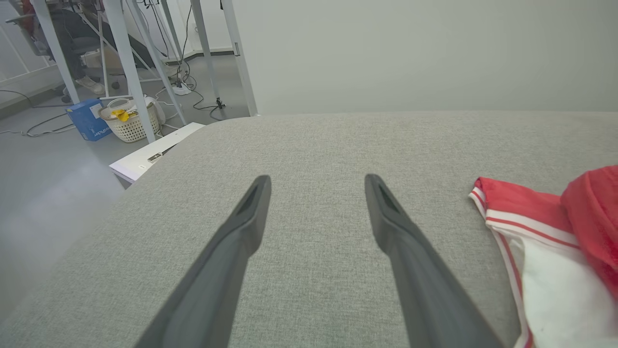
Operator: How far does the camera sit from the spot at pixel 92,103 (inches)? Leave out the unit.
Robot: 47.9
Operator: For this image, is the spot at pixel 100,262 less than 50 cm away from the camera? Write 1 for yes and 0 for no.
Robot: 1
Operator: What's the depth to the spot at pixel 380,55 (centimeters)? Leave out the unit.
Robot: 53.1
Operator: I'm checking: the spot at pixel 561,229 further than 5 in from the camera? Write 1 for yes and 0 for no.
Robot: 1
